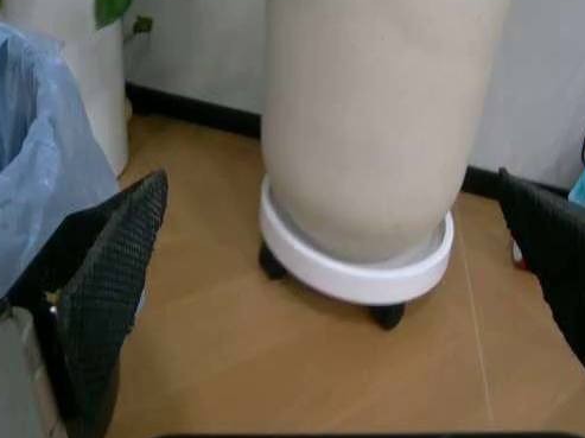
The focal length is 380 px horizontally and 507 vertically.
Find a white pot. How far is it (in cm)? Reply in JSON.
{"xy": [377, 83], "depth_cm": 51.3}
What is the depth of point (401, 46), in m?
0.494
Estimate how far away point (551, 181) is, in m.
1.020
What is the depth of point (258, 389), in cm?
59.3
